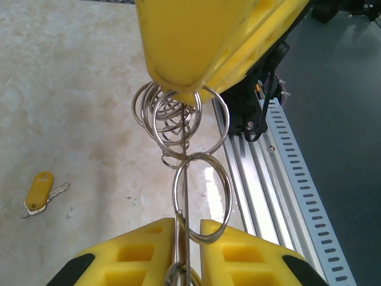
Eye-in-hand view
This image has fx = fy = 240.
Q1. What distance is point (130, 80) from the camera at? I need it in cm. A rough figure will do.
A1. 40 centimeters

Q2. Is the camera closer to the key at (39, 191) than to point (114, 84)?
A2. yep

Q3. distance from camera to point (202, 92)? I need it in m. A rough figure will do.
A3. 0.08 meters

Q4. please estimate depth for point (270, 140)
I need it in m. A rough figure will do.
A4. 0.39 meters

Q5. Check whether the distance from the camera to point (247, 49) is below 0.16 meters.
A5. yep

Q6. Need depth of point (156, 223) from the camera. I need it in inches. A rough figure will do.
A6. 3 inches

